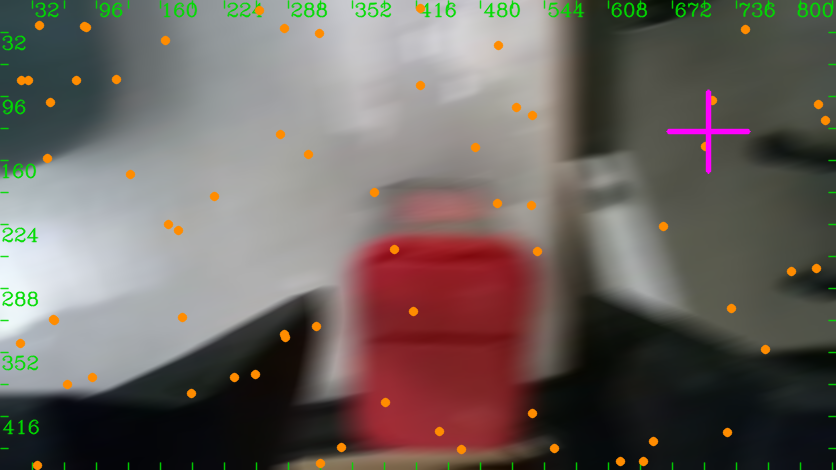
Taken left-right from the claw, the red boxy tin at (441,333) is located 0.4cm to the left.
